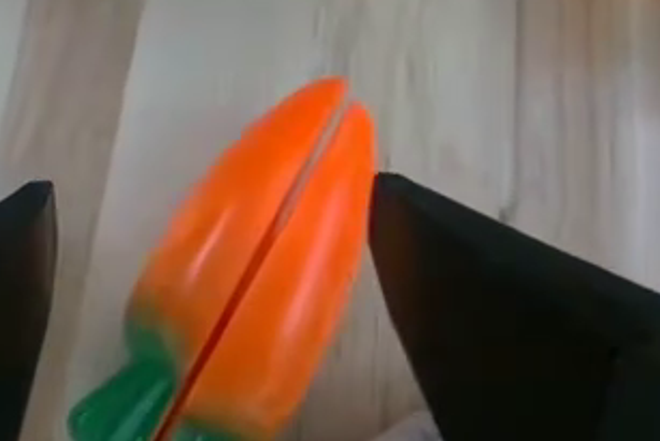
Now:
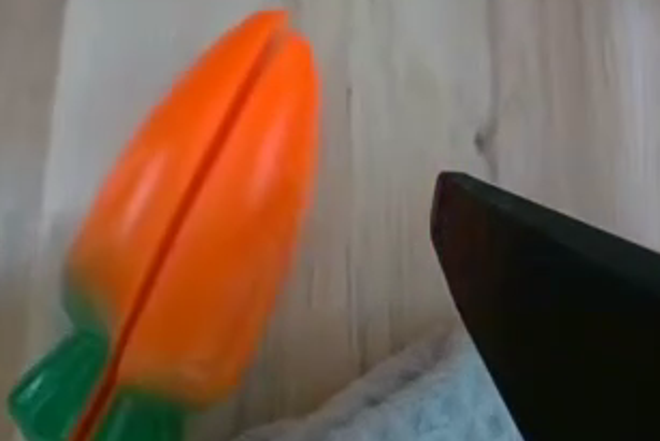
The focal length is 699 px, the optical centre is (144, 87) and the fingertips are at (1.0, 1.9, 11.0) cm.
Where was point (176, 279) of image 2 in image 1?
[246, 320]
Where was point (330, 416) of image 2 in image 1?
out of view
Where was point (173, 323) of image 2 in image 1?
[240, 362]
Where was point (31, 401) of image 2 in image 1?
[91, 423]
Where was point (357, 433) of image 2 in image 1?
out of view
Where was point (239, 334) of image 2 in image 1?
[299, 378]
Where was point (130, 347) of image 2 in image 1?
[199, 381]
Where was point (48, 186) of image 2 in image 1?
[101, 222]
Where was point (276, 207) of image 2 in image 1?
[337, 262]
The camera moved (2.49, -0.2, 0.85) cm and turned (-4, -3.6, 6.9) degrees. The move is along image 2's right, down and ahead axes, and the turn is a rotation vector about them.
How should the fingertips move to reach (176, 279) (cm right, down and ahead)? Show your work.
Match in image 1: (246, 320)
Lens distortion: small
Corrected for the turn = (246, 320) rotated by (4, 3.6, -6.9) degrees = (313, 253)
Disparity in x = 313 − 176 = 137 px
Pixels from centre = 313 − 144 = 169 px
Depth = (focal length × move right − pixels from centre × move ahead) / disparity = (699 × 2.49 − 169 × 0.85) / 137 = (1740.51 − 143.65) / 137 = 1596.86 / 137 = 11.7 cm
Right of the camera = (x − centre x) × depth / focal length = (176 − 144) × 11.7 / 699 = 0.5 cm
Down from the camera = (y − centre y) × depth / focal length = (279 − 87) × 11.7 / 699 = 3.2 cm
Offset = (right, down, depth) − fingertips = (0.5, 3.2, 11.7) − (1.0, 1.9, 11.0) = (-0.5, 1.3, 0.7) cm
Between the fingers? maybe
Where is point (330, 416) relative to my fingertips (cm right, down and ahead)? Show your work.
Match in image 1: out of view, so can't triangulate
Depth by eye ≈ 13.1 cm
Right of the camera = (x − centre x) × depth / focal length = (330 − 144) × 13.1 / 699 = 3.5 cm
Down from the camera = (y − centre y) × depth / focal length = (416 − 87) × 13.1 / 699 = 6.2 cm
Offset = (right, down, depth) − fingertips = (3.5, 6.2, 13.1) − (1.0, 1.9, 11.0) = (2.5, 4.3, 2.1) cm
Between the fingers? no
